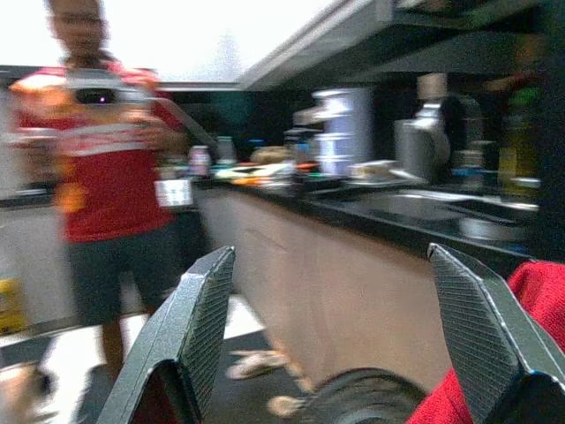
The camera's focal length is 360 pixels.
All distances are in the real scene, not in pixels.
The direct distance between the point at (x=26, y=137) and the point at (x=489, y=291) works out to 120 cm.
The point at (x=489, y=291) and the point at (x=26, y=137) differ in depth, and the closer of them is the point at (x=489, y=291).
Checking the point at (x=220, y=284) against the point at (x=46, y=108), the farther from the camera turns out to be the point at (x=46, y=108).
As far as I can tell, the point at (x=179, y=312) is 8 cm from the camera.
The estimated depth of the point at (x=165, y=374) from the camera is 7 cm.
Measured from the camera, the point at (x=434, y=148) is 109 cm away.
